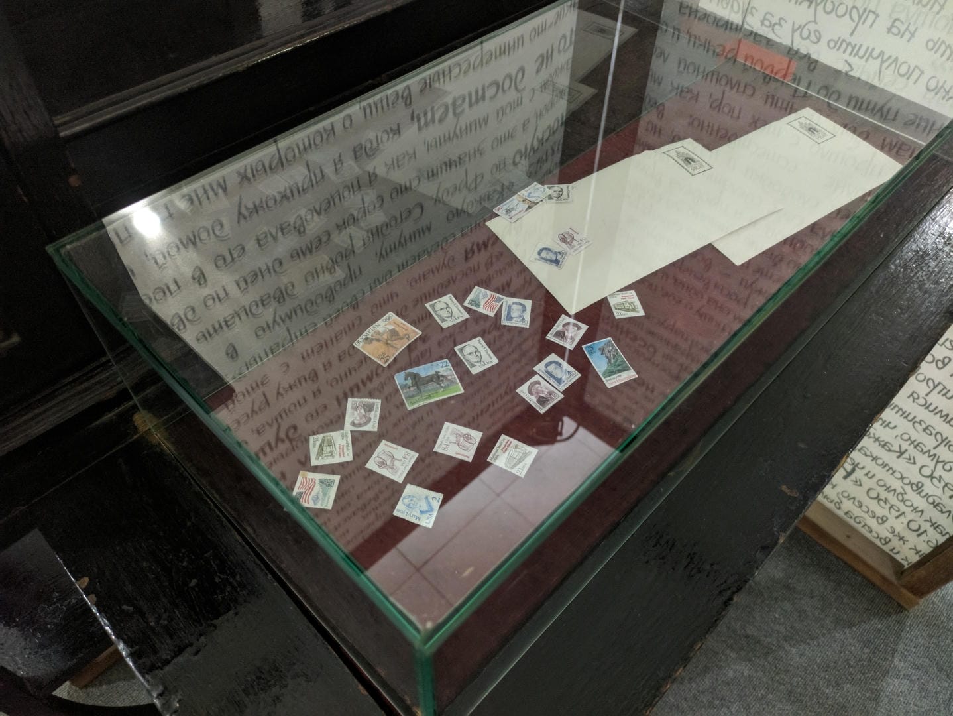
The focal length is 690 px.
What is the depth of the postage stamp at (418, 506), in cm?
41.4
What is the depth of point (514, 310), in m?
0.520
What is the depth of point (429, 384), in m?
0.477
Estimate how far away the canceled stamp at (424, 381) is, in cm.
47.8
